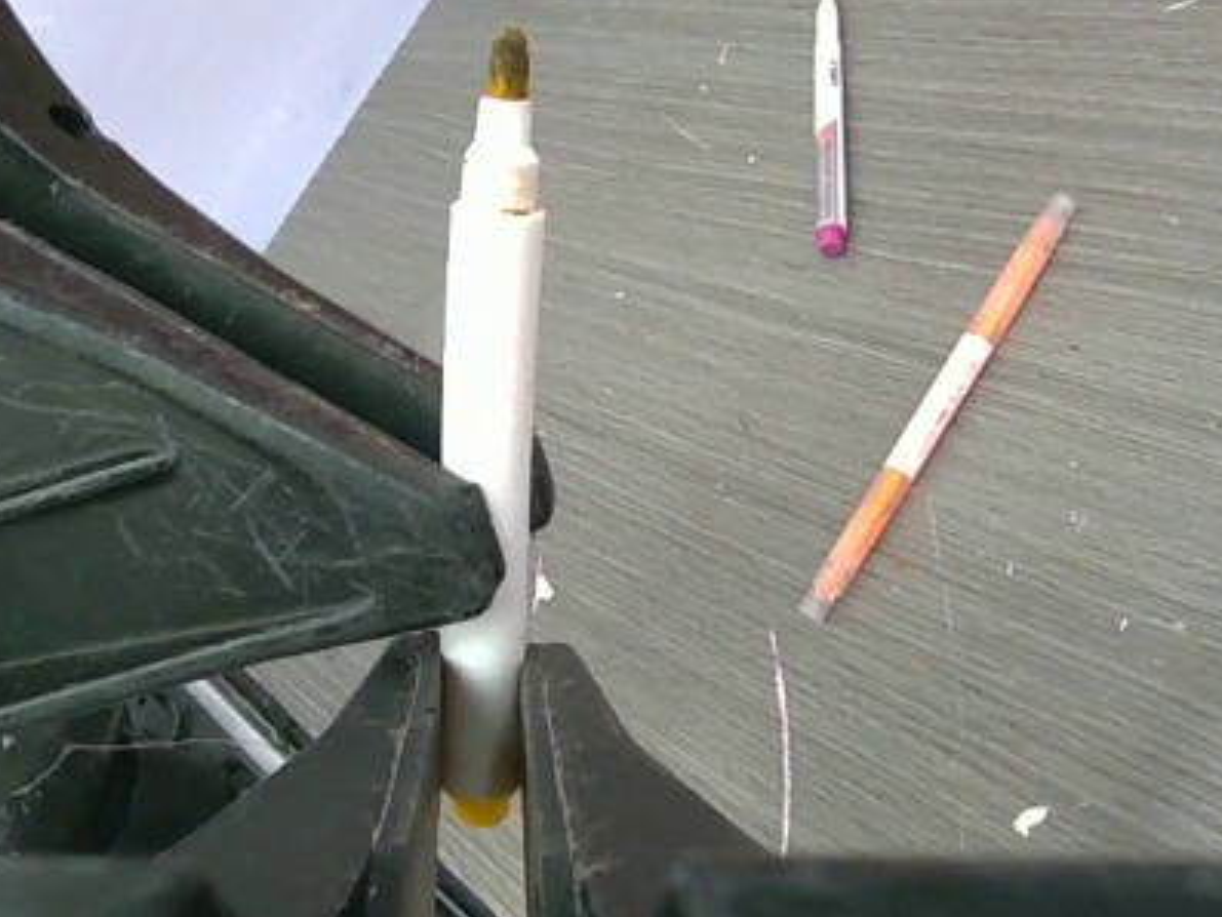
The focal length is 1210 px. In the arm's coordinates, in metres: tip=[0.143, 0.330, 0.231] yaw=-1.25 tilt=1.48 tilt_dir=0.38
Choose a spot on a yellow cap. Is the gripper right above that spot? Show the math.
Yellow cap: pixel (478, 813)
Where the gripper would land: (483, 666)
Error right in the picture: about 0.000 m
Error up in the picture: about -0.019 m
Picture right, in the arm's axes = (cos(yaw), sin(yaw)) = (cos(-1.25), sin(-1.25)) = (0.315, -0.949)
Picture up, in the arm's axes = (-sin(yaw), cos(yaw)) = (0.949, 0.315)
Move = error right * picture right + error up * picture up = 0.000 * (0.315, -0.949) + (-0.019) * (0.949, 0.315) = (-0.018, -0.006) m
Goal = tip + move = (0.143, 0.330) + (-0.018, -0.006) = (0.125, 0.324) m
Length of the move = sqrt((-0.018)^2 + (-0.006)^2) = 0.019 m
Lined up (within 0.02 m)? 0.019 < 0.02, so yes
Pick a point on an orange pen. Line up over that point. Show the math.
Orange pen: pixel (1032, 253)
Where the gripper would land: (483, 666)
Error right in the picture: about 0.055 m
Error up in the picture: about 0.208 m
Picture right, in the arm's axes = (cos(yaw), sin(yaw)) = (cos(-1.25), sin(-1.25)) = (0.315, -0.949)
Picture up, in the arm's axes = (-sin(yaw), cos(yaw)) = (0.949, 0.315)
Move = error right * picture right + error up * picture up = 0.055 * (0.315, -0.949) + 0.208 * (0.949, 0.315) = (0.215, 0.013) m
Goal = tip + move = (0.143, 0.330) + (0.215, 0.013) = (0.358, 0.343) m
Length of the move = sqrt(0.215^2 + 0.013^2) = 0.215 m
Lined up before the move (within 0.02 m)? 0.215 >= 0.02, so no
